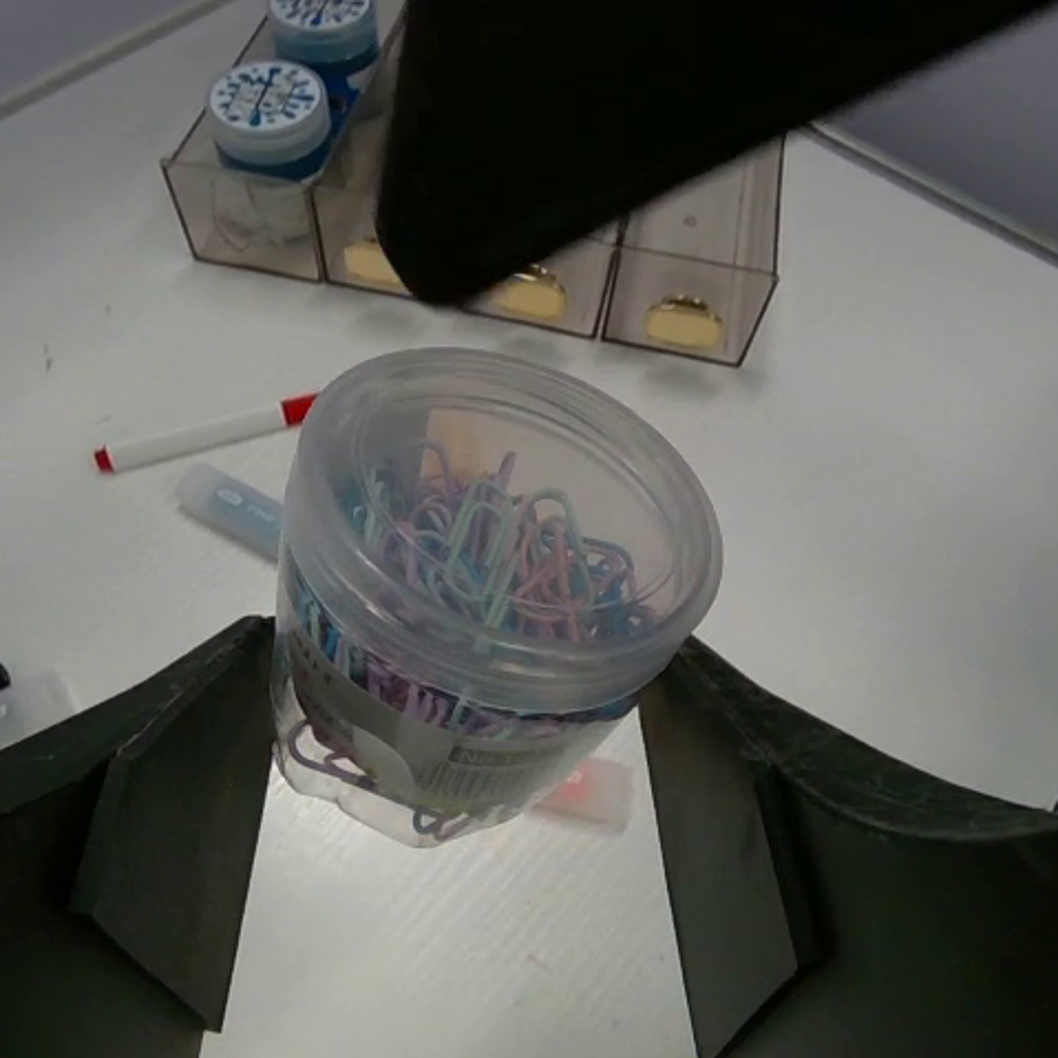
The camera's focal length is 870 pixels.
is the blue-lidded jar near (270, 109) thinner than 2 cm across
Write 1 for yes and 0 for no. 0
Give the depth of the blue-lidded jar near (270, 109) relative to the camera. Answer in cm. Around 45 cm
